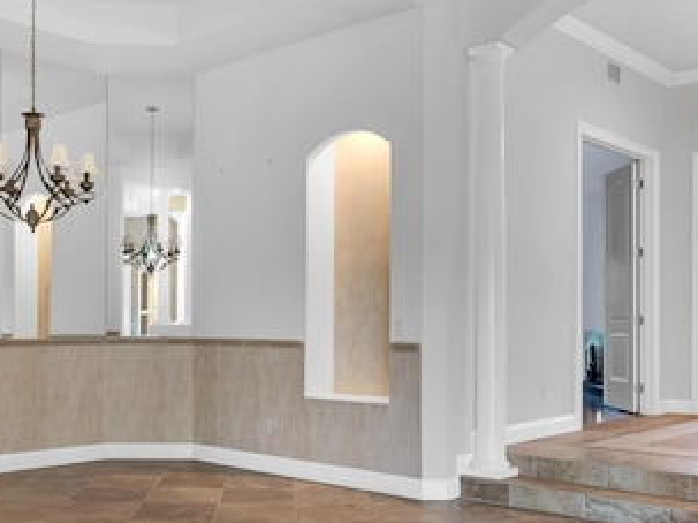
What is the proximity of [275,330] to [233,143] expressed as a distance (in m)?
1.59

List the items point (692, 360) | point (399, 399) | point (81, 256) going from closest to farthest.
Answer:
point (399, 399)
point (81, 256)
point (692, 360)

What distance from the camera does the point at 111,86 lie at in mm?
7032

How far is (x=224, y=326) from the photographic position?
675 cm

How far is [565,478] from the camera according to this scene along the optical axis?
547cm

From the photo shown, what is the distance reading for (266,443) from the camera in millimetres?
6383

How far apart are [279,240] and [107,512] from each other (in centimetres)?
247

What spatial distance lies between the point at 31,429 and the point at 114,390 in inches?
29.4

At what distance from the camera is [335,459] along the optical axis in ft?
19.7

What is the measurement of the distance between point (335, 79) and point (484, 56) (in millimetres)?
1104

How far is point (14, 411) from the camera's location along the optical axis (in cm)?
635

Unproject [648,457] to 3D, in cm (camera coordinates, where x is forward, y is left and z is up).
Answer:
(566, -199, -132)

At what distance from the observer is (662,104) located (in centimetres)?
868

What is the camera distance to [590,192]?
11.9m

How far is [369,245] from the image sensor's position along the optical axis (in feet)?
21.5

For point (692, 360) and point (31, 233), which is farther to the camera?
point (692, 360)

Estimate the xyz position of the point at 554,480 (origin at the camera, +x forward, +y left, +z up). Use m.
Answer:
(5.52, -1.34, -1.45)

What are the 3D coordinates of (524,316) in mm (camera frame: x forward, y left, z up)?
(6710, -1374, -449)

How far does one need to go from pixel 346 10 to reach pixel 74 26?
2.09m

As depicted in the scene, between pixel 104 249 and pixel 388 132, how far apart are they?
8.65 ft

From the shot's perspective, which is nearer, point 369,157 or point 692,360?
point 369,157

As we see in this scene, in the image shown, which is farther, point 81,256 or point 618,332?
point 618,332

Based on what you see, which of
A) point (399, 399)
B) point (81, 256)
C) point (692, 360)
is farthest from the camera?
point (692, 360)
